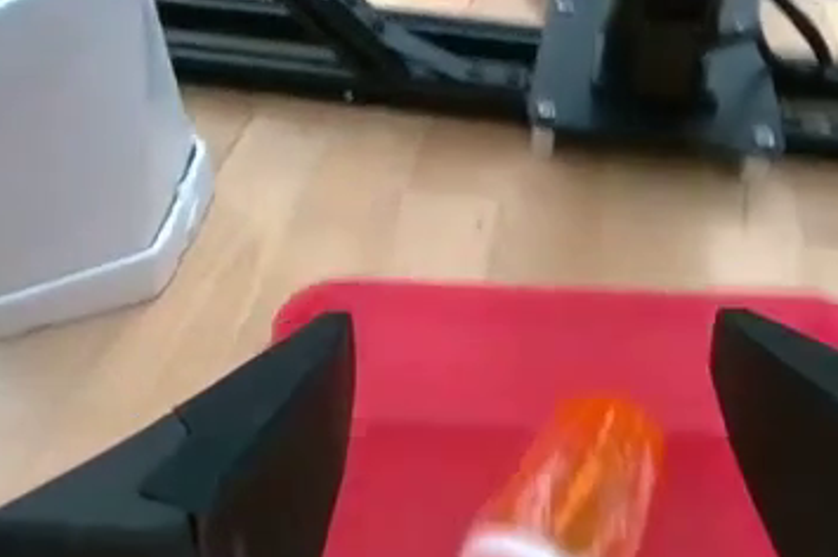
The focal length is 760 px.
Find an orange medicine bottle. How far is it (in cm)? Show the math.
Location: (555, 534)
Edges: (496, 497), (637, 544)
Size in pixels = √((637 − 496)² + (544 − 497)²) = 149 px
Real size ≈ 4.1 cm
Distance = focal length × real size ÷ size in pixels = 760 × 4.1 ÷ 149 = 20.9 cm
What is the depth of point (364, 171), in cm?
37.9
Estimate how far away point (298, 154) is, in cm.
38.7
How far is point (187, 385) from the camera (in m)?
0.288
